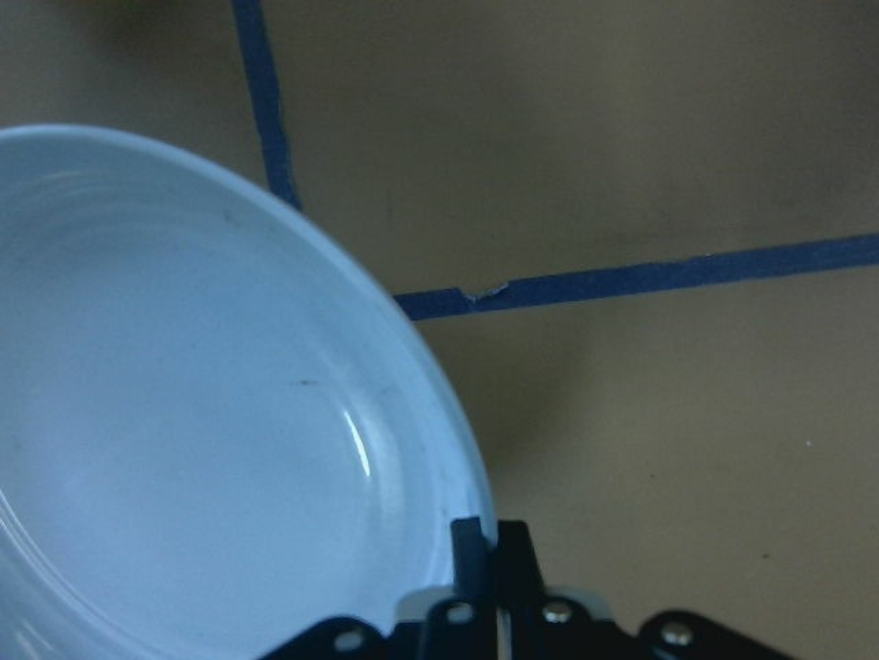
the white plate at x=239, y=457 left/right of gripper:
left
viewer distance to the white plate:
0.177 m
